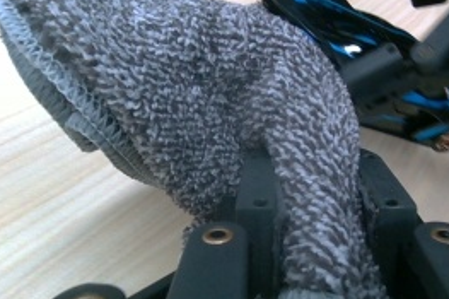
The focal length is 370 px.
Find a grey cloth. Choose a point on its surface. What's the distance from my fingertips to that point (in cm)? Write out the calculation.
Where the fingertips would meet: at (306, 175), depth ≈ 11.2 cm
Grey cloth: at (176, 79), depth ≈ 9.5 cm
Forward = object depth − fingertip depth = 9.5 − 11.2 = -1.7 cm
Right of the fingertips ≈ -3.5 cm
Down from the fingertips ≈ -2.6 cm
Total distance = √(forward² + right² + down²) = √((-1.7)² + (-3.5)² + (-2.6)²) = 4.7 cm
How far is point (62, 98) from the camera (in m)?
0.12
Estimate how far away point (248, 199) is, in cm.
7.6
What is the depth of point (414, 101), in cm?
18.5
